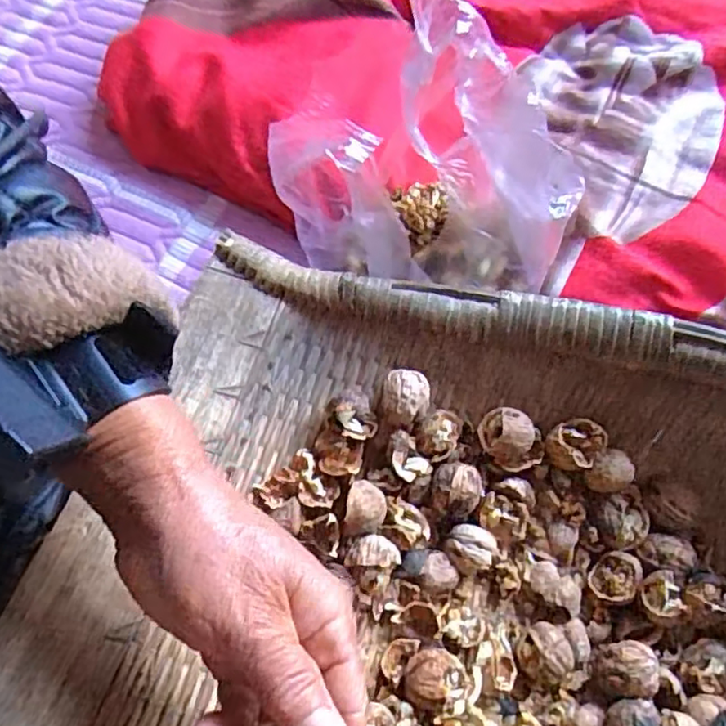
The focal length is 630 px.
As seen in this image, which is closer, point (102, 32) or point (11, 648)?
point (11, 648)

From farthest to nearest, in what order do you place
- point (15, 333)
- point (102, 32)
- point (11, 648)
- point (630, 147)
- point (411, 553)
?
point (102, 32)
point (630, 147)
point (411, 553)
point (11, 648)
point (15, 333)

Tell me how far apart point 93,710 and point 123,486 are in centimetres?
11.5

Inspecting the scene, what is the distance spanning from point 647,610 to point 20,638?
33.9 centimetres

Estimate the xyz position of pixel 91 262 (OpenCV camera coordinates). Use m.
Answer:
(-0.109, -0.040, 0.265)

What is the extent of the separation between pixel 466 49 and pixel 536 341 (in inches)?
6.50

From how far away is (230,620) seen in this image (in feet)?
0.724

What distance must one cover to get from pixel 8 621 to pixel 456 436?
250 millimetres

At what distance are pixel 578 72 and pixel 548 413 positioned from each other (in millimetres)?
330

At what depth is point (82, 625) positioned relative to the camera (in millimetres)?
296

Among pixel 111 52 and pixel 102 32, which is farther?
pixel 102 32

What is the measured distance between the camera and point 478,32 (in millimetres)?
304

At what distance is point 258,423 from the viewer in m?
0.376

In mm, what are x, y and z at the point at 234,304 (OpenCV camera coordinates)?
(-79, -35, 399)

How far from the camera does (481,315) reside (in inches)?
15.19

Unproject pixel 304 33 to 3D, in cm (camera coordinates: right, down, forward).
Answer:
(-4.9, -28.2, 56.2)

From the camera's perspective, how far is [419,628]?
1.148ft

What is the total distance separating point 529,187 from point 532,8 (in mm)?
265

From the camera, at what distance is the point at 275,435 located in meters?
0.381

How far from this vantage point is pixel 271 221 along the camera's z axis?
0.547 metres

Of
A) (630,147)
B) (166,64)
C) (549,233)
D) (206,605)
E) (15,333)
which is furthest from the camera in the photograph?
(166,64)

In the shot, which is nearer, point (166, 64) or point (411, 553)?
point (411, 553)

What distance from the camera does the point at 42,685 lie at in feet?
0.921
